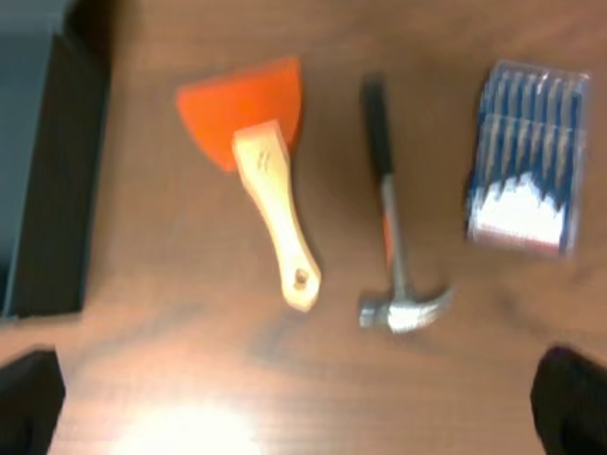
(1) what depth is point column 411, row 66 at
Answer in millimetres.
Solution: 357 millimetres.
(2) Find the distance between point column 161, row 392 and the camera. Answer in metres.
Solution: 0.308 metres.
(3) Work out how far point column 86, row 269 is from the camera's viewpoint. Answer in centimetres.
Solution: 32.1 centimetres.
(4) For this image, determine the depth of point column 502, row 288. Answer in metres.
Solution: 0.329 metres.
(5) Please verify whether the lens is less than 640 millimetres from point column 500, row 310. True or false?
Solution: True.
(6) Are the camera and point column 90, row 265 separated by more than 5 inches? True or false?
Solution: True.
